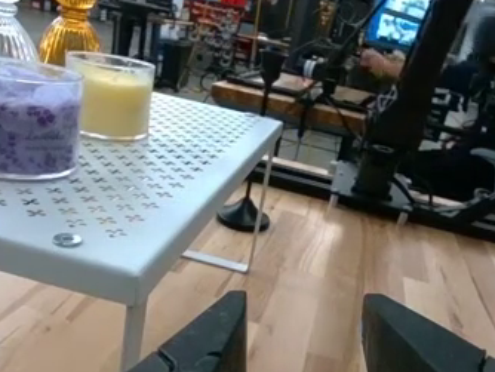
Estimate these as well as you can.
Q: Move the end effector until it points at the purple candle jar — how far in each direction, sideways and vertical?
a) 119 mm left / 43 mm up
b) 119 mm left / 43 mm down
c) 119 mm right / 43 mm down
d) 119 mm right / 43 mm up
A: a
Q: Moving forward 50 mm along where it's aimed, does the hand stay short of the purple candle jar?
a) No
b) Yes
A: b
